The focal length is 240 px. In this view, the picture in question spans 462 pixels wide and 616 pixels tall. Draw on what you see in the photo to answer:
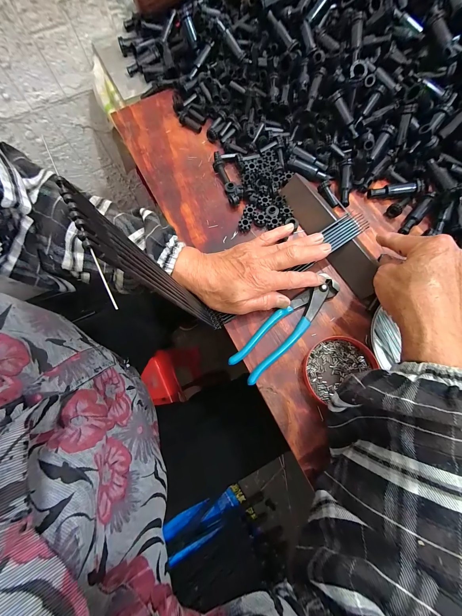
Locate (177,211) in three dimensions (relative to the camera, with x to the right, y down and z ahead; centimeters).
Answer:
(-7.9, -14.3, 35.0)

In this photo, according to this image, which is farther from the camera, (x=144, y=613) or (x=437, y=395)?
(x=437, y=395)

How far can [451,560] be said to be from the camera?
13.1cm

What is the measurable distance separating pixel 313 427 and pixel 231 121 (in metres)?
0.46

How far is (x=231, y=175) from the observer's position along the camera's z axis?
1.199 ft

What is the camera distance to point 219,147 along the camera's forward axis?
37.7cm

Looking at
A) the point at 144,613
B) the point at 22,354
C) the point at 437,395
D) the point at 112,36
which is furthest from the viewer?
the point at 112,36

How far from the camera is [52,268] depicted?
252mm

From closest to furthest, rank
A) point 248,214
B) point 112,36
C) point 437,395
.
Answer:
point 437,395 → point 248,214 → point 112,36

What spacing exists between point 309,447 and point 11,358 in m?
0.28

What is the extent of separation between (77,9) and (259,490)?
4.606 ft

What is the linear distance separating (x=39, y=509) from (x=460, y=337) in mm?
305

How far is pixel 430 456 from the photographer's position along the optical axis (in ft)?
0.49

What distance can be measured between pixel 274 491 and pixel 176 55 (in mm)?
1267

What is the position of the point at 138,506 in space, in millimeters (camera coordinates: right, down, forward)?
(-79, 170, 203)

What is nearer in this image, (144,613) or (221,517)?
(144,613)

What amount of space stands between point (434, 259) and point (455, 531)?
7.31 inches

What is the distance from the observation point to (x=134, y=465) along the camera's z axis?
227 millimetres

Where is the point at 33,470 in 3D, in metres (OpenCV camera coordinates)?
(-0.131, 0.108, 0.156)

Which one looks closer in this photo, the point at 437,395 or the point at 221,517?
the point at 437,395

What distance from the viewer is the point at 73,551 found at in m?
0.13

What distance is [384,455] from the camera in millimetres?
170

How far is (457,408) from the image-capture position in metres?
0.14
